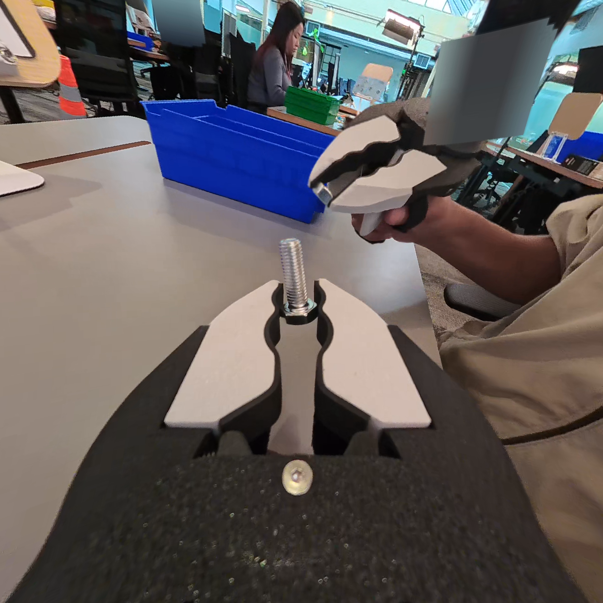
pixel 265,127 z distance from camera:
518 mm
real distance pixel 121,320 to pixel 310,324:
165 mm
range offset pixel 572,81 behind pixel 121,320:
1674 mm
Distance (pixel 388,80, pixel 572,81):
1343 mm
